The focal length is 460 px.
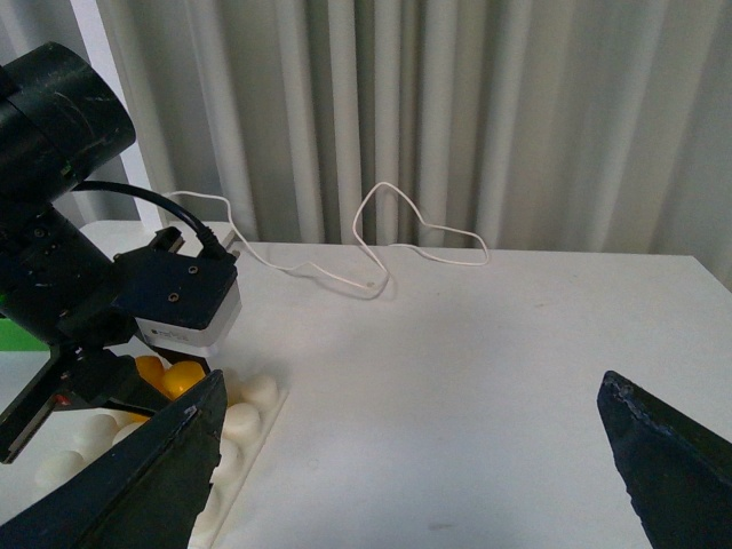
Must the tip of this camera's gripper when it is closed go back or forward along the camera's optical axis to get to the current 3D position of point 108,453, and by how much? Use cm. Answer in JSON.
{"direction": "back", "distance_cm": 2.7}

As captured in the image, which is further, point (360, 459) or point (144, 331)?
point (360, 459)

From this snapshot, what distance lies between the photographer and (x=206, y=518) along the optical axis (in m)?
0.265

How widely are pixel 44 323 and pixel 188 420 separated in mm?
186

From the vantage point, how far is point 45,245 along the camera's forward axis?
0.211 metres

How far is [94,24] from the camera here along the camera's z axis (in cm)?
47.1

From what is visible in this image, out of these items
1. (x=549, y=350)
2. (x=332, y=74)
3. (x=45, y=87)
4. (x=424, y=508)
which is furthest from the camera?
(x=332, y=74)

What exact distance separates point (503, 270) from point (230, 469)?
0.368m

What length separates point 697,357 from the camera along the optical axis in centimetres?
39.3

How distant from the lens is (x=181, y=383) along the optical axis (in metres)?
0.261

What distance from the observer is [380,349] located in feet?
1.351

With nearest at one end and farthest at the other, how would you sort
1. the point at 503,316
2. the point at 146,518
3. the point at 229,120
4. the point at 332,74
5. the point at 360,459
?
the point at 146,518 < the point at 360,459 < the point at 503,316 < the point at 332,74 < the point at 229,120

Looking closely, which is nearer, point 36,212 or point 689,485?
point 689,485

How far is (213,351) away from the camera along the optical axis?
221mm

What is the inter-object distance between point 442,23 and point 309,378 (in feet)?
1.234

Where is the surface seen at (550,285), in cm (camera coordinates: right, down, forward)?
(20.1, 0.6, 49.6)

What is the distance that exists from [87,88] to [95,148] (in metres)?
0.025

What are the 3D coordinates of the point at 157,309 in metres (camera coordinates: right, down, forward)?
(-0.097, 0.014, 0.211)

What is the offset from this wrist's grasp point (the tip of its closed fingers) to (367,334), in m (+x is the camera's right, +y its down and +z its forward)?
(-0.007, 0.029, 0.329)

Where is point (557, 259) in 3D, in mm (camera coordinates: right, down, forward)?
(230, -25, 547)

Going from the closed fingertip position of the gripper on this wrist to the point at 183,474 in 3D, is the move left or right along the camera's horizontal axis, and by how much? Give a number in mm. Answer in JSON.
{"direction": "left", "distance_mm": 41}

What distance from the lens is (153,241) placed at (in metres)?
0.250

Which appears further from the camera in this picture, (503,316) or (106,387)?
(503,316)

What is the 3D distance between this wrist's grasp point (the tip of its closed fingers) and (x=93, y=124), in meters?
0.185

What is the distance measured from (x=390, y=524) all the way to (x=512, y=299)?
10.83 inches

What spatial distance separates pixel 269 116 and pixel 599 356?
45.8 cm

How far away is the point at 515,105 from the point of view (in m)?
0.505
